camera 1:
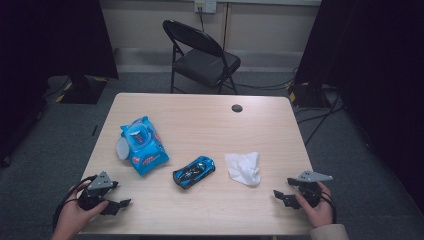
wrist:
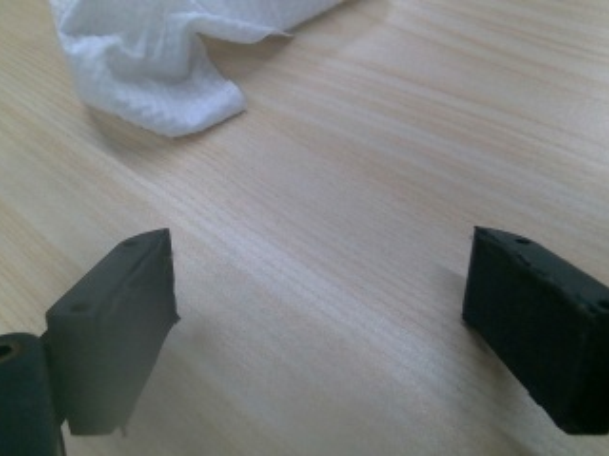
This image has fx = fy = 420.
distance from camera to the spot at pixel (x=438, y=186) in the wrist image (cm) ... 12.6
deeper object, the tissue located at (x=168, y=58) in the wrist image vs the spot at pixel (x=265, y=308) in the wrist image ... tissue located at (x=168, y=58) in the wrist image
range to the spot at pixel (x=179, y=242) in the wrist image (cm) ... 12.2
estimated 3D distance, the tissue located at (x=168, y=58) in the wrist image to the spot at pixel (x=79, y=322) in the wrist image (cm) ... 10.9
